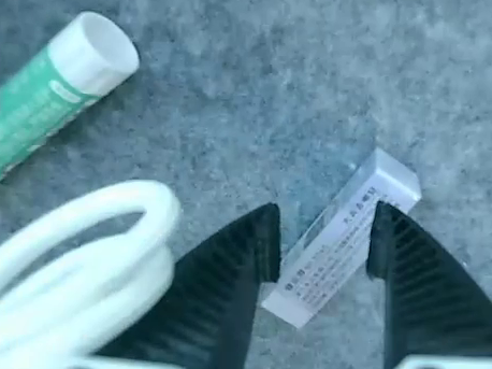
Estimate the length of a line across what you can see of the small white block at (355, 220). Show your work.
Physical span ≈ 6.1 cm
Edges: (274, 314), (404, 165)
Apparent span = √((404 - 274)² + (314 - 165)²) = 198 px
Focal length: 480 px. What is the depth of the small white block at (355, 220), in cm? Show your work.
Distance = focal length · physical span / apparent span = 480 · 6.1 / 198 = 14.8 cm
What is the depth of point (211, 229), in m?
0.161
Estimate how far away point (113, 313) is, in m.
0.078
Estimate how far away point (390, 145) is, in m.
0.145
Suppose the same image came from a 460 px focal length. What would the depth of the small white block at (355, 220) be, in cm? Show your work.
Distance = focal length · physical span / apparent span = 460 · 6.1 / 198 = 14.2 cm
